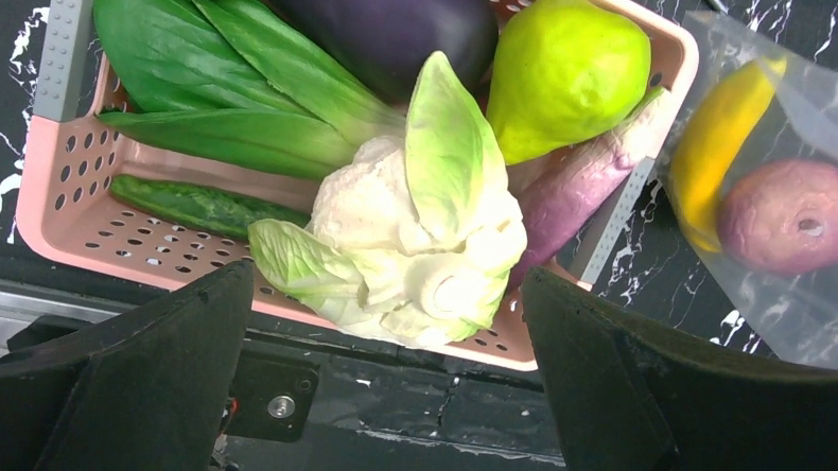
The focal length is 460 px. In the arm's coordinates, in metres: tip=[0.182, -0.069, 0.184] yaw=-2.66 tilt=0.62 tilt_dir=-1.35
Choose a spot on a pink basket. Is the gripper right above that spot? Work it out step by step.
Pink basket: pixel (92, 234)
Going straight down, the gripper lands at: (366, 231)
Offset right in the picture ≈ -0.134 m
Offset up in the picture ≈ -0.013 m
Picture right, in the arm's axes = (cos(yaw), sin(yaw)) = (cos(-2.66), sin(-2.66)) = (-0.886, -0.463)
Picture up, in the arm's axes = (-sin(yaw), cos(yaw)) = (0.463, -0.886)
Move = offset right × picture right + offset up × picture up = -0.134 × (-0.886, -0.463) + (-0.013) × (0.463, -0.886) = (0.113, 0.074) m
Goal = tip + move = (0.182, -0.069) + (0.113, 0.074) = (0.295, 0.005) m
Distance to move = √(0.113² + 0.074²) = 0.135 m
Lined up (within 0.02 m)? 0.135 ≥ 0.02, so no
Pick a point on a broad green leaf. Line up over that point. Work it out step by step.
Broad green leaf: pixel (267, 141)
Going straight down, the gripper lands at: (366, 231)
Offset right in the picture ≈ -0.042 m
Offset up in the picture ≈ 0.033 m
Picture right, in the arm's axes = (cos(yaw), sin(yaw)) = (cos(-2.66), sin(-2.66)) = (-0.886, -0.463)
Picture up, in the arm's axes = (-sin(yaw), cos(yaw)) = (0.463, -0.886)
Move = offset right × picture right + offset up × picture up = -0.042 × (-0.886, -0.463) + 0.033 × (0.463, -0.886) = (0.052, -0.010) m
Goal = tip + move = (0.182, -0.069) + (0.052, -0.010) = (0.234, -0.079) m
Distance to move = √(0.052² + (-0.010)²) = 0.053 m
Already lined up (within 0.02 m)? 0.053 ≥ 0.02, so no
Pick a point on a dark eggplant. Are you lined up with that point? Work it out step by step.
Dark eggplant: pixel (383, 12)
Going straight down, the gripper lands at: (366, 231)
Offset right in the picture ≈ 0.015 m
Offset up in the picture ≈ 0.094 m
Picture right, in the arm's axes = (cos(yaw), sin(yaw)) = (cos(-2.66), sin(-2.66)) = (-0.886, -0.463)
Picture up, in the arm's axes = (-sin(yaw), cos(yaw)) = (0.463, -0.886)
Move = offset right × picture right + offset up × picture up = 0.015 × (-0.886, -0.463) + 0.094 × (0.463, -0.886) = (0.030, -0.090) m
Goal = tip + move = (0.182, -0.069) + (0.030, -0.090) = (0.212, -0.159) m
Distance to move = √(0.030² + (-0.090)²) = 0.095 m
Lined up (within 0.02 m)? 0.095 ≥ 0.02, so no
